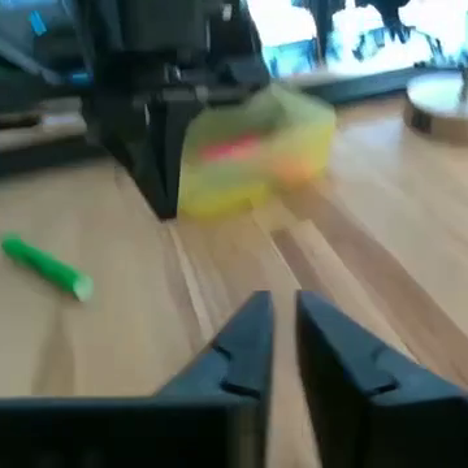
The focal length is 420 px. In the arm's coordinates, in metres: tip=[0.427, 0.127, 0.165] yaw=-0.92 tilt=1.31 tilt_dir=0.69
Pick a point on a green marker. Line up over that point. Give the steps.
Green marker: pixel (73, 281)
Going straight down, the gripper lands: below the picture
Offset right in the picture ≈ -0.180 m
Offset up in the picture ≈ 0.183 m
Picture right, in the arm's axes = (cos(yaw), sin(yaw)) = (cos(-0.92), sin(-0.92)) = (0.606, -0.796)
Picture up, in the arm's axes = (-sin(yaw), cos(yaw)) = (0.796, 0.606)
Move = offset right · picture right + offset up · picture up = -0.180 · (0.606, -0.796) + 0.183 · (0.796, 0.606) = (0.037, 0.254) m
Target = tip + move = (0.427, 0.127) + (0.037, 0.254) = (0.464, 0.381) m
Length of the move = √(0.037² + 0.254²) = 0.257 m
Already lined up (within 0.02 m)? 0.257 ≥ 0.02, so no
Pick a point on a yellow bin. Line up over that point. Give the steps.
Yellow bin: pixel (286, 148)
Going straight down, the gripper lands: below the picture
Offset right in the picture ≈ 0.012 m
Offset up in the picture ≈ 0.315 m
Picture right, in the arm's axes = (cos(yaw), sin(yaw)) = (cos(-0.92), sin(-0.92)) = (0.606, -0.796)
Picture up, in the arm's axes = (-sin(yaw), cos(yaw)) = (0.796, 0.606)
Move = offset right · picture right + offset up · picture up = 0.012 · (0.606, -0.796) + 0.315 · (0.796, 0.606) = (0.258, 0.181) m
Target = tip + move = (0.427, 0.127) + (0.258, 0.181) = (0.685, 0.308) m
Length of the move = √(0.258² + 0.181²) = 0.315 m
Already lined up (within 0.02 m)? 0.315 ≥ 0.02, so no
